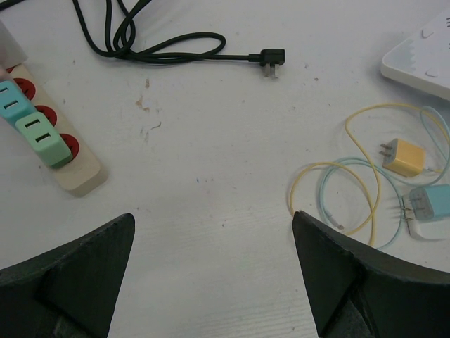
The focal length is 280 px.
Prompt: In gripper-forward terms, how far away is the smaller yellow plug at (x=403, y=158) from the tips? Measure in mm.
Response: 179 mm

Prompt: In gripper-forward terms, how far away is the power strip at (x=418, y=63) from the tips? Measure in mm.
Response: 319 mm

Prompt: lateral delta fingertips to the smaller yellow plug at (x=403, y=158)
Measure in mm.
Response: 249 mm right

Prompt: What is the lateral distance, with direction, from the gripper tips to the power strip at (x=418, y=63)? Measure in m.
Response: 0.301 m right

